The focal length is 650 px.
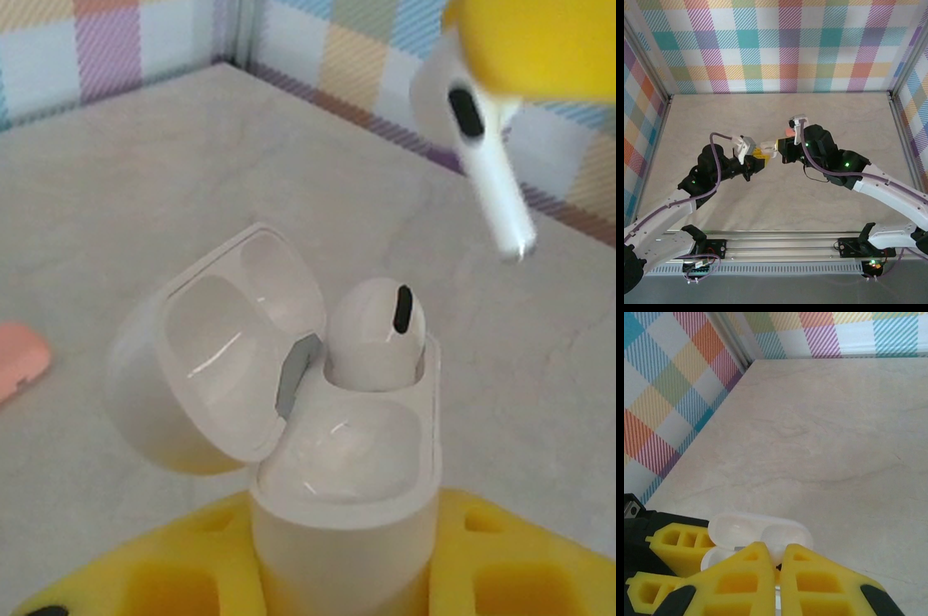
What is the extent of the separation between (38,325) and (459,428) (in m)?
0.29

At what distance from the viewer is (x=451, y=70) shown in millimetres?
87

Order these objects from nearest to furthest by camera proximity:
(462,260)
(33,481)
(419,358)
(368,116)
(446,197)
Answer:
1. (419,358)
2. (33,481)
3. (462,260)
4. (446,197)
5. (368,116)

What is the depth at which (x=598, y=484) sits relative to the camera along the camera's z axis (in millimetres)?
415

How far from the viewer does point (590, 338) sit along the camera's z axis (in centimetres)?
52.8

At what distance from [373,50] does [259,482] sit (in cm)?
79.6

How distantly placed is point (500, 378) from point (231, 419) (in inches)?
17.10

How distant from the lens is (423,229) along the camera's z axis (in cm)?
61.1

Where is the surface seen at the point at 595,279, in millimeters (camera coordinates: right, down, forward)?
(271, -27, 597)

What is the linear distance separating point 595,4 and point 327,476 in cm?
6.2

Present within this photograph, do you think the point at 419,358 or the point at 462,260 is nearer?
the point at 419,358

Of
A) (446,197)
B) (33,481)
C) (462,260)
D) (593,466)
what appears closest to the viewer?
(33,481)

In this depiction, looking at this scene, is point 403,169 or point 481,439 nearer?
point 481,439

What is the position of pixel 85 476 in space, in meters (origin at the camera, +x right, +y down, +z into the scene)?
(-0.122, 0.092, 0.367)

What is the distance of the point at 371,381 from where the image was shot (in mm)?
84

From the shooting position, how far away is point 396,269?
558 millimetres

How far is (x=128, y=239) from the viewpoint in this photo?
0.53 metres

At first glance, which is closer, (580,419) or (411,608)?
(411,608)

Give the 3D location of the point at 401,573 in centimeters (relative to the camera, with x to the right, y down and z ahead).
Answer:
(0.9, 2.7, 6.5)

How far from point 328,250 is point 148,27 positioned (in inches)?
15.08

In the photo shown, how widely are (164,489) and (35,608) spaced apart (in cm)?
31.8

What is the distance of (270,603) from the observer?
0.07m

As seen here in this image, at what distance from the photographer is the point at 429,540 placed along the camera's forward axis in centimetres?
6.7
